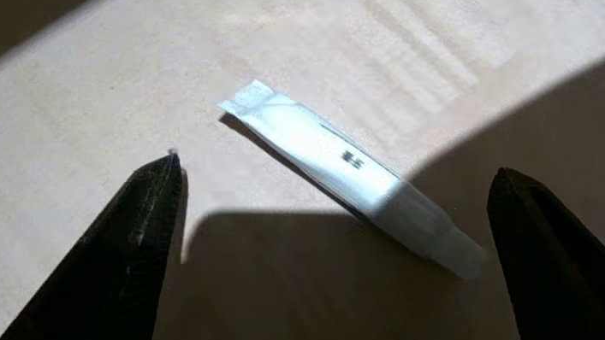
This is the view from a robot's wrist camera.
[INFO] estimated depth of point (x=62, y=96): 14.4 centimeters
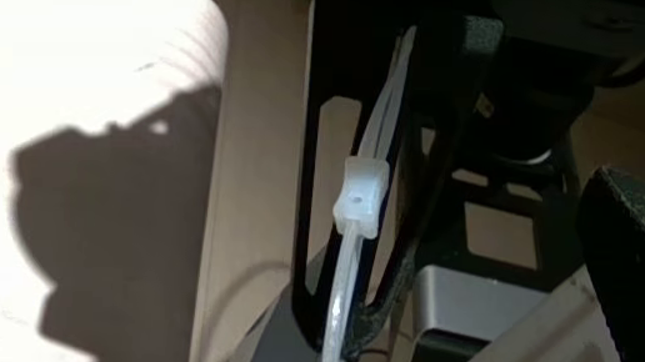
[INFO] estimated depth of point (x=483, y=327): 56.7 centimeters
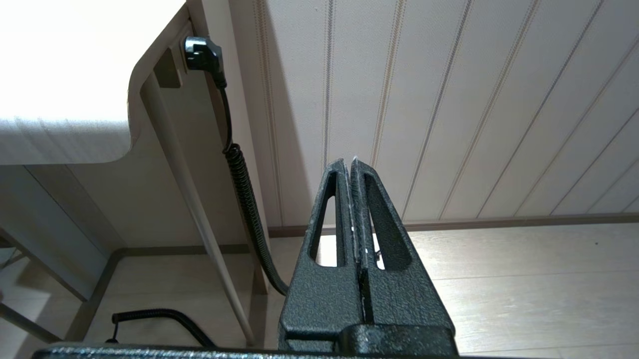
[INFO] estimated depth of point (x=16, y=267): 110.7 centimeters
